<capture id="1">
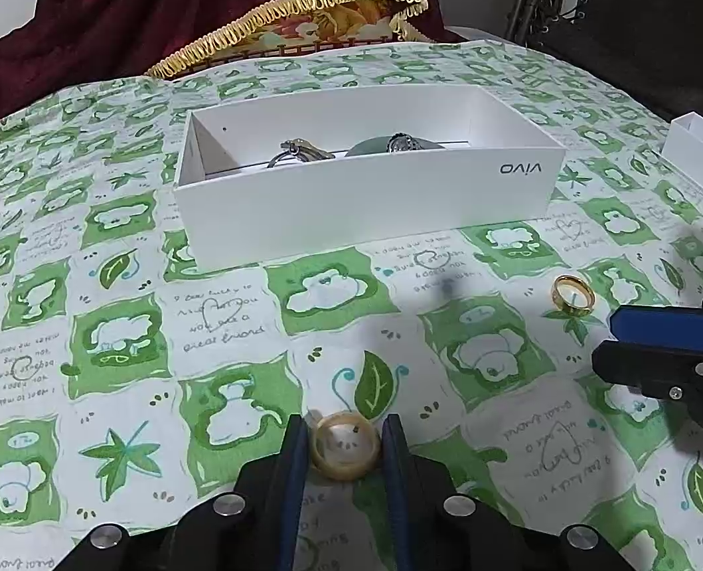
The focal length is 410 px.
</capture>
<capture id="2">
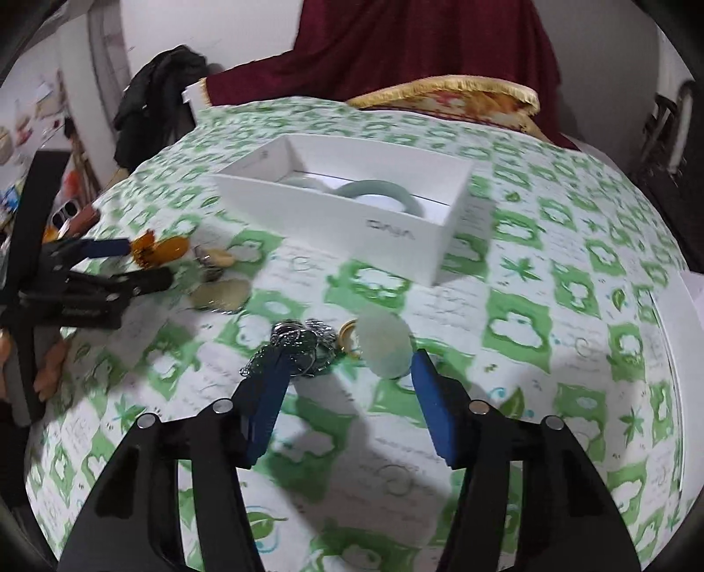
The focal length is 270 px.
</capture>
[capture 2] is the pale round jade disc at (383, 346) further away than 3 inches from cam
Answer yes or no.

yes

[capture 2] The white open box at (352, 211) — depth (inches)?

5.6

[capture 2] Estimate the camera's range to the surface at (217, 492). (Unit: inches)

1.6

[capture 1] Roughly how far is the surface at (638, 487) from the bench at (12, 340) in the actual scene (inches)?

10.5

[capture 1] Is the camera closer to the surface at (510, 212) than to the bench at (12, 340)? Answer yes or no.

no

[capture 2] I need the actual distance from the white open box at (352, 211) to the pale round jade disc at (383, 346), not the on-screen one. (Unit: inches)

2.9

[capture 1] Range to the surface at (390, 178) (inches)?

6.6

